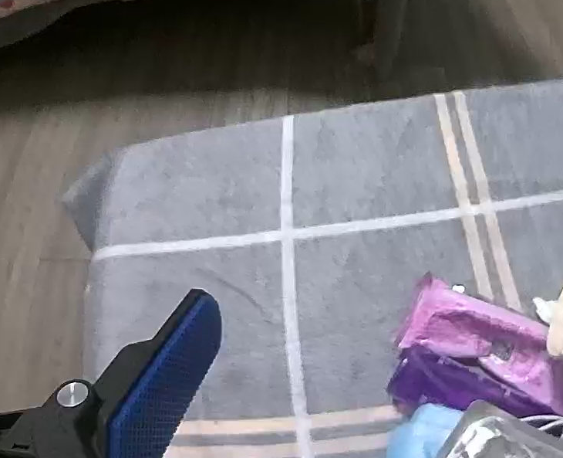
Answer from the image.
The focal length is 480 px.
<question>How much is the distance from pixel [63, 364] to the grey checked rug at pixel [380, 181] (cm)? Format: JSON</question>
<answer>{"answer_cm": 46.2}</answer>
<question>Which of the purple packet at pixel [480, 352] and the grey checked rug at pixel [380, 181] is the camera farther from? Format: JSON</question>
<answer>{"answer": "grey checked rug"}</answer>
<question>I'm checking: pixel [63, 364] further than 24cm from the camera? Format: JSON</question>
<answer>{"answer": true}</answer>
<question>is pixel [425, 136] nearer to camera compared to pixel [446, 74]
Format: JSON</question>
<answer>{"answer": true}</answer>
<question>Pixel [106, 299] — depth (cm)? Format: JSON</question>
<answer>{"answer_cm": 30.3}</answer>
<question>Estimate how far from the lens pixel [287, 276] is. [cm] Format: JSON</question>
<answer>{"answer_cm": 29.1}</answer>
